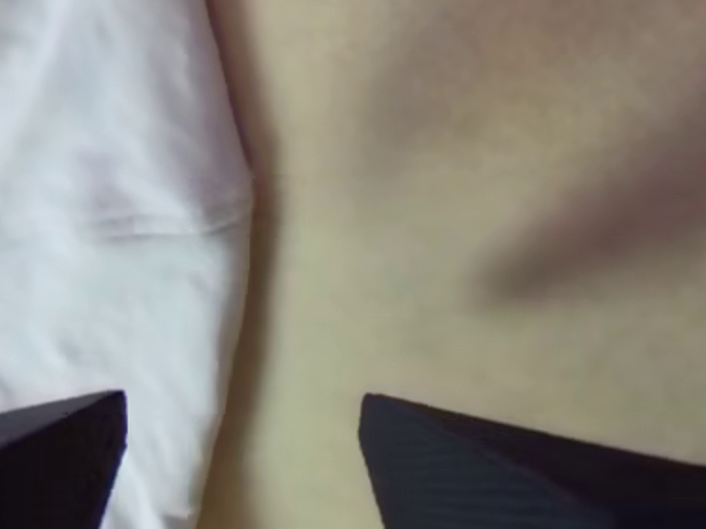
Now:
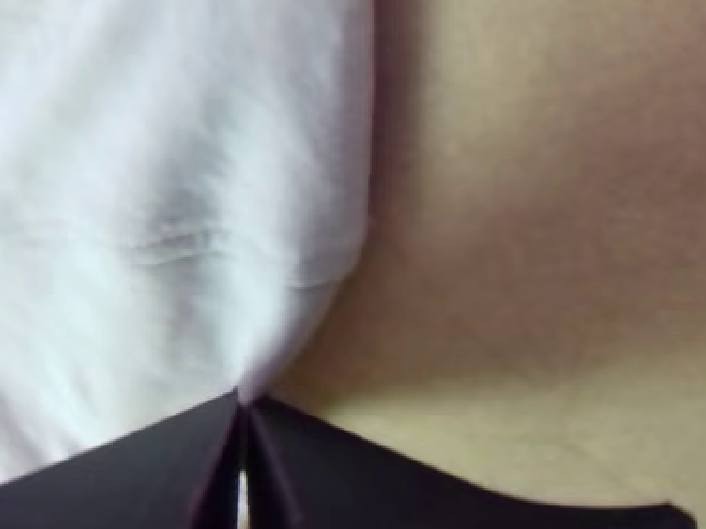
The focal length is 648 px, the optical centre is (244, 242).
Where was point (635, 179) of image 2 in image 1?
[417, 131]
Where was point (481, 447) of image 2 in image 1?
[368, 360]
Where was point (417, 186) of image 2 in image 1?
[269, 164]
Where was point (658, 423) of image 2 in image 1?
[498, 319]
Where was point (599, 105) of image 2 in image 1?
[378, 84]
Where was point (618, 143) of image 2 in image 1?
[398, 107]
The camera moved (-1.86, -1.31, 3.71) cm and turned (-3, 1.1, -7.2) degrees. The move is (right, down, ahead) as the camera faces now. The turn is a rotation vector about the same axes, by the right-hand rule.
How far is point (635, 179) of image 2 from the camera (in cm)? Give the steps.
Match in image 1: (417, 131)
Lens distortion: too large to triangulate
Depth ≈ 7.0 cm
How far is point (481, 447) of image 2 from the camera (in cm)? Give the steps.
Match in image 1: (368, 360)
Lens distortion: too large to triangulate
Depth ≈ 9.8 cm
